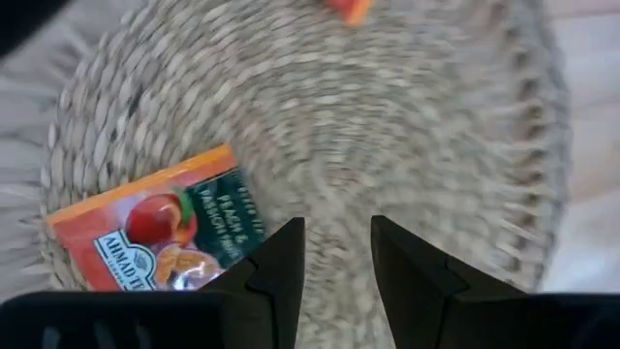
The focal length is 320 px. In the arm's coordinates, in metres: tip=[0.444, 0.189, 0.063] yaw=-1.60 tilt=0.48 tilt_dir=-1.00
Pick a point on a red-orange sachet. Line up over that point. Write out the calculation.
Red-orange sachet: pixel (160, 233)
Where the gripper would land: (291, 208)
Error right in the picture: about -0.060 m
Error up in the picture: about -0.006 m
Picture right, in the arm's axes = (cos(yaw), sin(yaw)) = (cos(-1.60), sin(-1.60)) = (-0.029, -1.000)
Picture up, in the arm's axes = (-sin(yaw), cos(yaw)) = (1.000, -0.029)
Move = error right * picture right + error up * picture up = -0.060 * (-0.029, -1.000) + (-0.006) * (1.000, -0.029) = (-0.004, 0.060) m
Goal = tip + move = (0.444, 0.189) + (-0.004, 0.060) = (0.440, 0.249) m
Length of the move = sqrt((-0.004)^2 + 0.060^2) = 0.060 m
Already lined up (within 0.02 m)? 0.060 >= 0.02, so no
